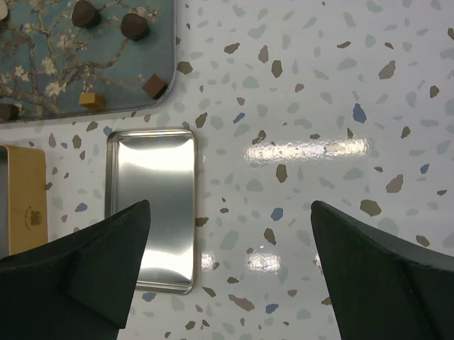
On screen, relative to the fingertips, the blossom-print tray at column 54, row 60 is higher.
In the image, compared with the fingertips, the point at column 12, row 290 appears lower.
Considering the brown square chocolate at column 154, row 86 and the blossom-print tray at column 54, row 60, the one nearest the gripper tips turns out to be the brown square chocolate.
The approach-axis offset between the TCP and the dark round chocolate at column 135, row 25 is 10.6in.
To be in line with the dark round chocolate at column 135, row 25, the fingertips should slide 4.6in to the left.
